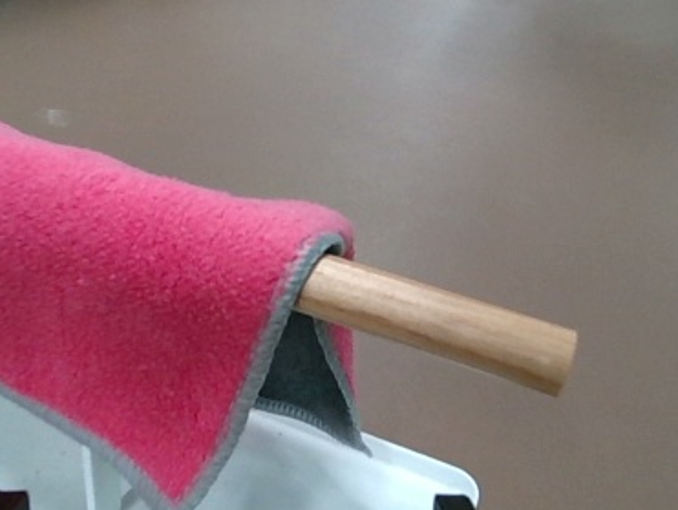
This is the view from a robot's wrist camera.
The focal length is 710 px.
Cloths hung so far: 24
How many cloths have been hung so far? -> 24 cloths
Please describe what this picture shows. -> A pink cloth with a grey edge and grey underside hangs over a wooden rod, above a white object and a plain brownish surface.
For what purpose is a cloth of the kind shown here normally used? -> It is normally used for wiping or drying surfaces.
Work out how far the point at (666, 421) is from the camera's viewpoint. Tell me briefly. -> In camera coordinates, the point at (666, 421) has a depth of 33.2cm.
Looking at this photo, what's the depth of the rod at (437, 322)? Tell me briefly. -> The camera sees the rod at (437, 322) at a depth of 15.5cm.
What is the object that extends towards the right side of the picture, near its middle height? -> A wooden rod
